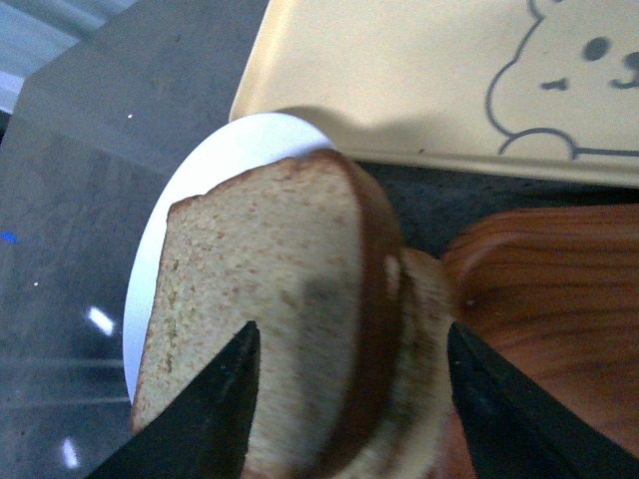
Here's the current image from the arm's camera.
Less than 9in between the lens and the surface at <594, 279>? Yes.
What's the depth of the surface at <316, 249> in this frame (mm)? ~138mm.
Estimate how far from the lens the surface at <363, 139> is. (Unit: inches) ~8.3in.
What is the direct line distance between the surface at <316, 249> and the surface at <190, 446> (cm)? ~8.4cm.
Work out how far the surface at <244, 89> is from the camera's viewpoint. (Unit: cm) ~29.8cm.
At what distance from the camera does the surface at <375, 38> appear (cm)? ~22.8cm.
